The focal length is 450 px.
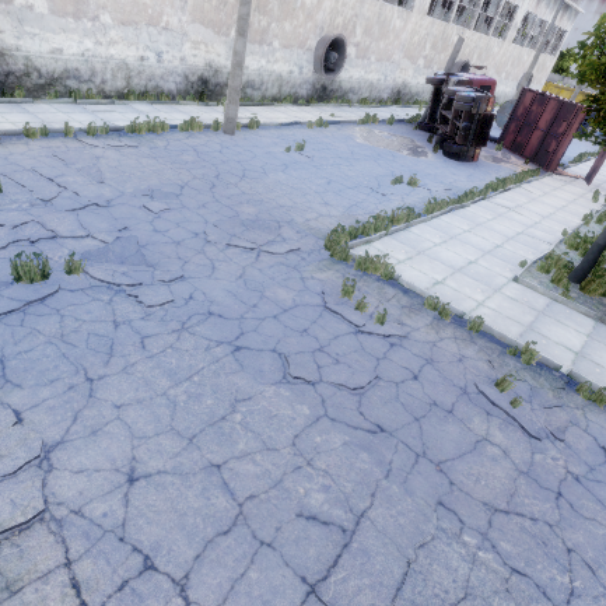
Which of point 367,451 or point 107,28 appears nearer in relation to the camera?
point 367,451

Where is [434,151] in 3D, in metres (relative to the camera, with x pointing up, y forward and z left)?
(7.03, 22.03, -6.09)

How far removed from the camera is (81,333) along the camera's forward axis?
20.1ft

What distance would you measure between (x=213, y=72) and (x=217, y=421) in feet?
63.6

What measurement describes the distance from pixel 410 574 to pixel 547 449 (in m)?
3.22

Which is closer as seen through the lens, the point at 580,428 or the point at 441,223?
the point at 580,428

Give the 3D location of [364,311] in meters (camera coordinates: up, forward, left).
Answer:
(-0.18, 8.44, -1.12)

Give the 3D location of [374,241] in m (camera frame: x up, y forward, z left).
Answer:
(1.49, 11.41, -1.73)

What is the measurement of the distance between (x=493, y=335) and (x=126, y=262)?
22.9ft

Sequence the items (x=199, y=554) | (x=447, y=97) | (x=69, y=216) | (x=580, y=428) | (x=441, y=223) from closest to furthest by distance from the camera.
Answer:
(x=199, y=554), (x=580, y=428), (x=69, y=216), (x=441, y=223), (x=447, y=97)

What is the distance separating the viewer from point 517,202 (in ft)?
58.6

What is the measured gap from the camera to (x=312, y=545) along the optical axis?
4.38 meters

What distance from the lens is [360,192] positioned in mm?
14547

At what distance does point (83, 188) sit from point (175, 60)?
37.6 ft

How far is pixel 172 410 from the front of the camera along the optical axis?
5.38m

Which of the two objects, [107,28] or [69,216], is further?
[107,28]

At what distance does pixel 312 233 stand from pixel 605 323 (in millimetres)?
6856

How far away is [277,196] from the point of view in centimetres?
1256

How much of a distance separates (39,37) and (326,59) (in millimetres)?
15300

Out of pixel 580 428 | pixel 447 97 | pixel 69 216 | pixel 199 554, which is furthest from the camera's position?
pixel 447 97

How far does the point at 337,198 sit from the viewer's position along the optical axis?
13600mm

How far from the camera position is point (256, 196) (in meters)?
12.2

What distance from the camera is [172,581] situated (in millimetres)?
3763
